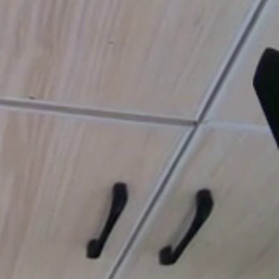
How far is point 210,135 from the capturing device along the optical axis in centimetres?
45.5

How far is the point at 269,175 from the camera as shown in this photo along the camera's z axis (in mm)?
504

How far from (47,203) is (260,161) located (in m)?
0.179

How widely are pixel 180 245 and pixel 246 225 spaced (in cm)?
6.0

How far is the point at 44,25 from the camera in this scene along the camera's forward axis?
0.355 metres

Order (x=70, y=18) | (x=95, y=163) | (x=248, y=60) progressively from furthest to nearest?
(x=95, y=163) → (x=248, y=60) → (x=70, y=18)

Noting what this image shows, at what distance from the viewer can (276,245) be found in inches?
23.67

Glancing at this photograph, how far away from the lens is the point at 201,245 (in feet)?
1.953

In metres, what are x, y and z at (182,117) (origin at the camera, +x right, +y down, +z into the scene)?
(0.028, -0.016, 0.437)

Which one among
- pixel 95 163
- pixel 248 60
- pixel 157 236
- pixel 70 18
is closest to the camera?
pixel 70 18

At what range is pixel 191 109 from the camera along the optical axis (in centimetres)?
43.0

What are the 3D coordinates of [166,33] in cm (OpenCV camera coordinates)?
(1.6, -6.4, 36.9)

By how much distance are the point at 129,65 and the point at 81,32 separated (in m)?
0.044

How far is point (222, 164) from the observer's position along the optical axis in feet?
1.602

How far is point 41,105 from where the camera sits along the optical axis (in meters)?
0.417

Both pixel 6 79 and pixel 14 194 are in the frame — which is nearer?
pixel 6 79

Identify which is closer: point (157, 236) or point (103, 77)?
point (103, 77)

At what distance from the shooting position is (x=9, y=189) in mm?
506

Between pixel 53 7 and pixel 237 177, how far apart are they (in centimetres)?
22.8

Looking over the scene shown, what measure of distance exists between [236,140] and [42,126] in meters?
0.142

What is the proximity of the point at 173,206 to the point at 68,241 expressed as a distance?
0.115 metres

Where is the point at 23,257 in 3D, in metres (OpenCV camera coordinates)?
(-0.120, 0.123, 0.614)
